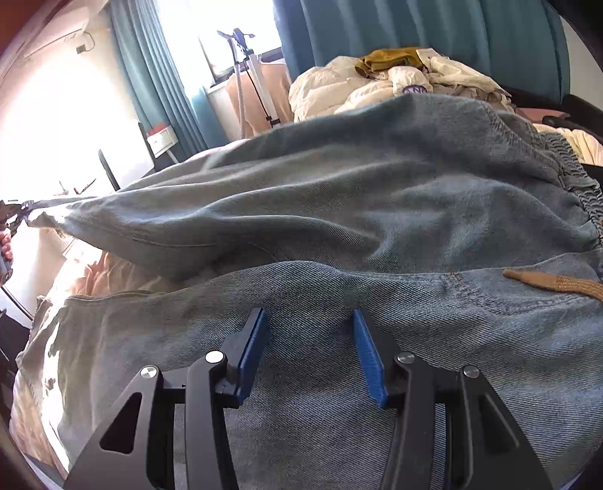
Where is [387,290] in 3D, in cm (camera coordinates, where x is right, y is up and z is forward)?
(4.4, -2.0, 12.0)

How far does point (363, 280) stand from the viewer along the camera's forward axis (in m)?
0.125

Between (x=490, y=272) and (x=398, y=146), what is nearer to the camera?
(x=490, y=272)

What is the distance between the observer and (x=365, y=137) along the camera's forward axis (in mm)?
212

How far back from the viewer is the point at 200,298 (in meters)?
0.146

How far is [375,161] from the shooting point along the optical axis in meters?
0.197

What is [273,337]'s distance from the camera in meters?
0.119

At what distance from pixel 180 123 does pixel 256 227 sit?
172.4 cm

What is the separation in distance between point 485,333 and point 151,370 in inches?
5.96

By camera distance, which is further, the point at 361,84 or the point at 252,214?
the point at 361,84

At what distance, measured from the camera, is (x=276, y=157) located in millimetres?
234

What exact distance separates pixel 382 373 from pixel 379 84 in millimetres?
881

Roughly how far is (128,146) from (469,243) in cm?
143.0

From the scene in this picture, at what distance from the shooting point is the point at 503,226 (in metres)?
0.120

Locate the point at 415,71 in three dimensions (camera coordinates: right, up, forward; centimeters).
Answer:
(35.0, 58.5, 50.5)

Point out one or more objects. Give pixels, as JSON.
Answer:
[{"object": "tan drawstring", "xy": [554, 285]}]

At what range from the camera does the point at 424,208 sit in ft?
0.514

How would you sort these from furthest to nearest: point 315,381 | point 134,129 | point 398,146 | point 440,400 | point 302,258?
point 134,129 > point 398,146 > point 302,258 > point 315,381 > point 440,400
